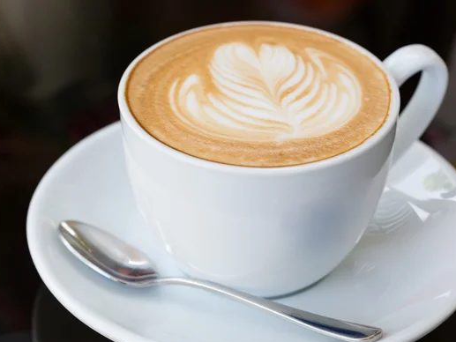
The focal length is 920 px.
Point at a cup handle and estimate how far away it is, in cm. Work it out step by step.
Location: (422, 93)
Endpoints: (394, 162), (422, 45)
Span in pixels = √((422 - 394)² + (162 - 45)²) = 120 px
Actual span ≈ 4.6 cm
Depth = focal length × actual span / span in pixels = 920 × 4.6 / 120 = 35.3 cm
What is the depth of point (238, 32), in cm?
36.7
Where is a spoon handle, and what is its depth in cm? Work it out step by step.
Location: (288, 313)
Endpoints: (158, 279), (377, 339)
Span in pixels = √((377 - 158)² + (339 - 279)²) = 227 px
Actual span ≈ 7.5 cm
Depth = focal length × actual span / span in pixels = 920 × 7.5 / 227 = 30.4 cm
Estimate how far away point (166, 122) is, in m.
0.314
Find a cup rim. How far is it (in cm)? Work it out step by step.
Location: (244, 168)
Endpoints: (120, 110), (398, 113)
Span in pixels = √((398 - 120)² + (113 - 110)²) = 278 px
Actual span ≈ 9.1 cm
Depth = focal length × actual span / span in pixels = 920 × 9.1 / 278 = 30.1 cm
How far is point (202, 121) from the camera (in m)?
0.315
